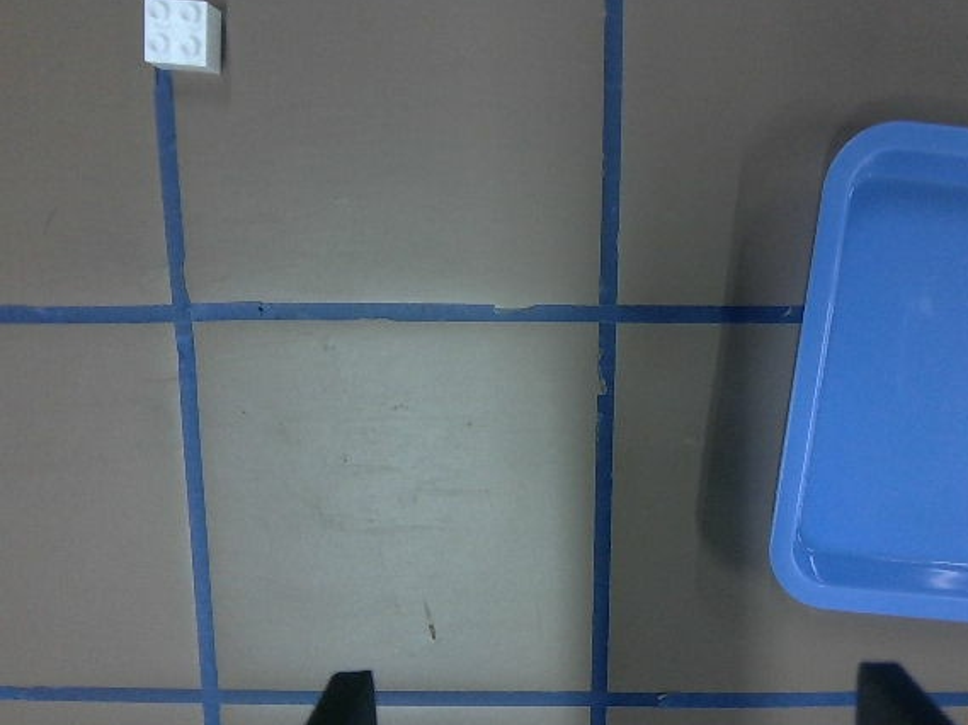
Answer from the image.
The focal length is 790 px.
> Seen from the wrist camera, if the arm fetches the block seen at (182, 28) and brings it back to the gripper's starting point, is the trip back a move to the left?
no
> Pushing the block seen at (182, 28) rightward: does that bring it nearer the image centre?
yes
